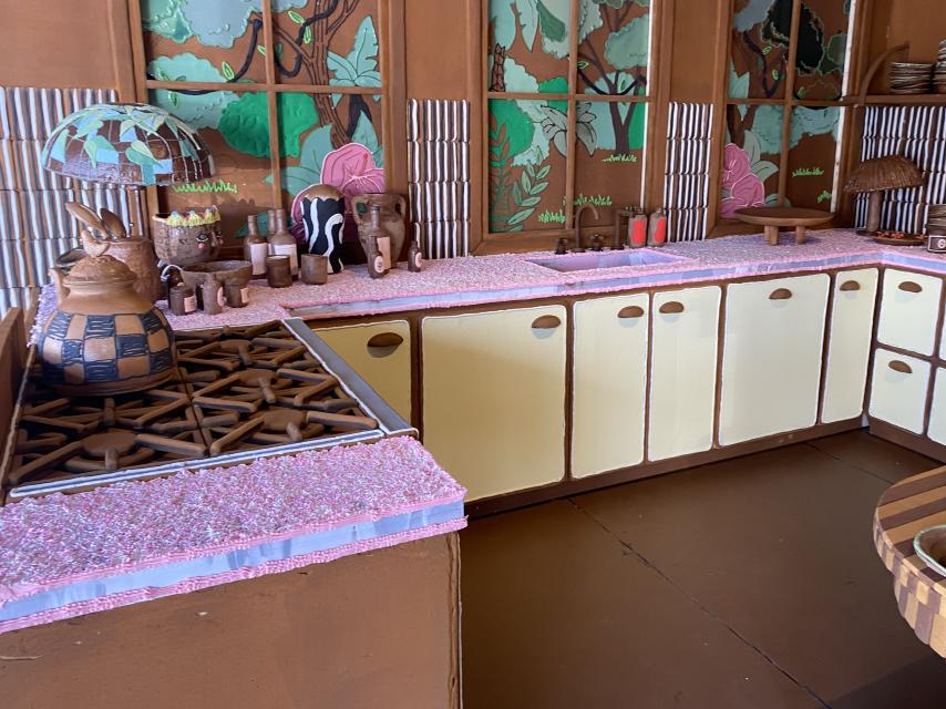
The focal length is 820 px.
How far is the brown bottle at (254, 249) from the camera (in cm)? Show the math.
Opposite edges: (255, 215), (255, 276)
Physical size ~ 24.1 cm
Size in pixels = 276 - 215 = 61 px
Distance from the camera = focal length * physical size / size in pixels = 820 * 24.1 / 61 = 324.0 cm
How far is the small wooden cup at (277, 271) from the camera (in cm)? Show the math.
Opposite edges: (279, 255), (279, 288)
Physical size ~ 12.8 cm
Size in pixels = 288 - 255 = 33 px
Distance from the camera = focal length * physical size / size in pixels = 820 * 12.8 / 33 = 318.1 cm
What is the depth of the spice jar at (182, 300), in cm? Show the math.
Opposite edges: (182, 282), (182, 315)
Physical size ~ 11.1 cm
Size in pixels = 315 - 282 = 33 px
Distance from the camera = focal length * physical size / size in pixels = 820 * 11.1 / 33 = 275.8 cm
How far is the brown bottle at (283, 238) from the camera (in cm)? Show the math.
Opposite edges: (280, 208), (292, 275)
Physical size ~ 26.9 cm
Size in pixels = sqrt((292 - 280)**2 + (275 - 208)**2) = 68 px
Distance from the camera = focal length * physical size / size in pixels = 820 * 26.9 / 68 = 324.4 cm
